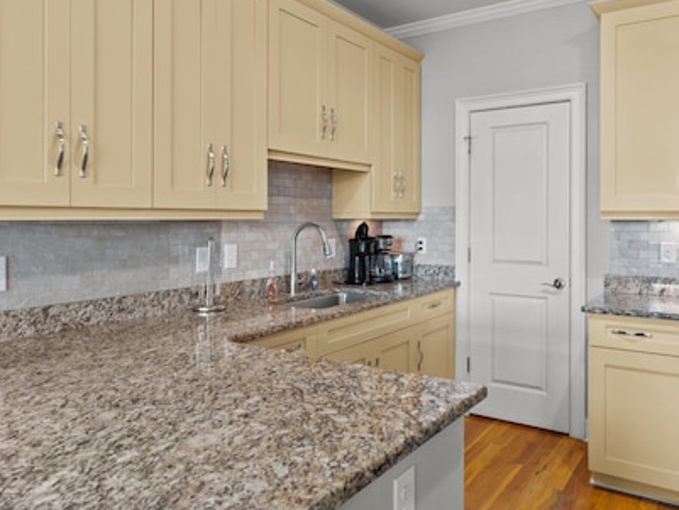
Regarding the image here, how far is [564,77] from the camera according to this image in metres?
3.22

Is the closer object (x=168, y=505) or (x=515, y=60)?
(x=168, y=505)

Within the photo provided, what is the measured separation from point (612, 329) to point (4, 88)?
8.65 feet

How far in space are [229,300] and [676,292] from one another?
240 centimetres

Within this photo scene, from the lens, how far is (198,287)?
275 cm

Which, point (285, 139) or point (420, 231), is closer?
point (285, 139)

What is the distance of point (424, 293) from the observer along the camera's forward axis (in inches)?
130

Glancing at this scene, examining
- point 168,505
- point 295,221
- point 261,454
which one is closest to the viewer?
point 168,505

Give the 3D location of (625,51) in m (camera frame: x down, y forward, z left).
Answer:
(-1.05, 2.67, -1.49)

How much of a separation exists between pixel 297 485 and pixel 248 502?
0.26ft

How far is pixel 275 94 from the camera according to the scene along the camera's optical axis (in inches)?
104

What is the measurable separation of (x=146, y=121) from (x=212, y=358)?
3.18 feet

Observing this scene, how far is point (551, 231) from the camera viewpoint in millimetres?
3312

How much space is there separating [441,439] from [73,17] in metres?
1.76

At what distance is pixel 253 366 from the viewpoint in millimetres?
1573

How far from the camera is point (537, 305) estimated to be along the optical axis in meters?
3.41

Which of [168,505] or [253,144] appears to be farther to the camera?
[253,144]

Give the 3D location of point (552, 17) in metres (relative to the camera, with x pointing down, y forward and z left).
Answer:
(-1.48, 3.24, -1.33)

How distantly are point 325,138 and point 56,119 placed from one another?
1.45 meters

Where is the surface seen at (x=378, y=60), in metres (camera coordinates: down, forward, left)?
(-1.23, 3.38, -0.25)

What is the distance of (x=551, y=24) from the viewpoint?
325cm

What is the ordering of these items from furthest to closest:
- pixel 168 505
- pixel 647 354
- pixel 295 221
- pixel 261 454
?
pixel 295 221
pixel 647 354
pixel 261 454
pixel 168 505

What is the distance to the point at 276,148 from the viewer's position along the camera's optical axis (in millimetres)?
2678
